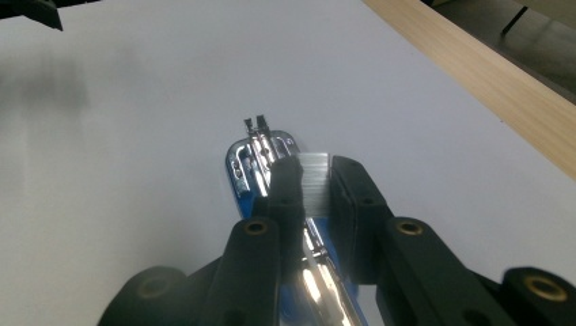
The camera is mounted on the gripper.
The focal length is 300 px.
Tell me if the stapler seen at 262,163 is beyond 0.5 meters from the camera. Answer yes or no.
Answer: No.
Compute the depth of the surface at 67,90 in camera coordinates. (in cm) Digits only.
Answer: 30.1
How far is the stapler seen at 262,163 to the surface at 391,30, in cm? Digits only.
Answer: 24.1
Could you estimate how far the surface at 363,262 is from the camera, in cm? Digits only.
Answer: 7.8
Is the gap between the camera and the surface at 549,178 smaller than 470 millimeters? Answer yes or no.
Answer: Yes.
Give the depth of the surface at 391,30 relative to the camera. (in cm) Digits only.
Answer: 33.1
